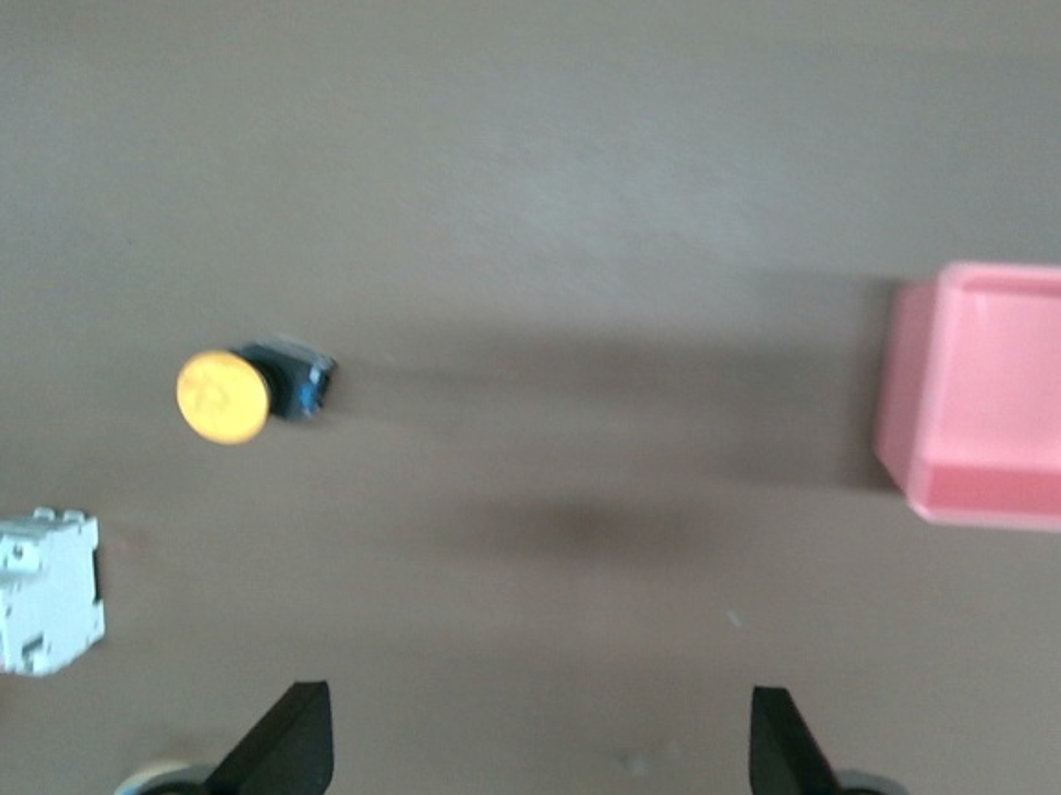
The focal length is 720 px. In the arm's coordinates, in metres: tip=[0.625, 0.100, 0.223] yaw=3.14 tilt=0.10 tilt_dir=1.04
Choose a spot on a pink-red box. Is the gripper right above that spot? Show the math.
Pink-red box: at (1030, 410)
Spot straight below the gripper: (591, 472)
Gap right in the image ≈ 0.229 m
Gap up in the image ≈ 0.032 m
Image right, in the arm's axes = (cos(yaw), sin(yaw)) = (cos(3.14), sin(3.14)) = (-1.000, 0.002)
Image up, in the arm's axes = (-sin(yaw), cos(yaw)) = (-0.002, -1.000)
Move = gap right * image right + gap up * image up = 0.229 * (-1.000, 0.002) + 0.032 * (-0.002, -1.000) = (-0.229, -0.032) m
Target = tip + move = (0.625, 0.100) + (-0.229, -0.032) = (0.396, 0.068) m
Length of the move = sqrt((-0.229)^2 + (-0.032)^2) = 0.231 m
Lined up (within 0.02 m)? 0.231 >= 0.02, so no
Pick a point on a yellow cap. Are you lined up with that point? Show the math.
Yellow cap: at (224, 397)
Spot straight below the gripper: (591, 472)
Gap right in the image ≈ -0.152 m
Gap up in the image ≈ 0.054 m
Image right, in the arm's axes = (cos(yaw), sin(yaw)) = (cos(3.14), sin(3.14)) = (-1.000, 0.002)
Image up, in the arm's axes = (-sin(yaw), cos(yaw)) = (-0.002, -1.000)
Move = gap right * image right + gap up * image up = -0.152 * (-1.000, 0.002) + 0.054 * (-0.002, -1.000) = (0.152, -0.054) m
Target = tip + move = (0.625, 0.100) + (0.152, -0.054) = (0.777, 0.046) m
Length of the move = sqrt(0.152^2 + (-0.054)^2) = 0.161 m
Lined up (within 0.02 m)? 0.161 >= 0.02, so no
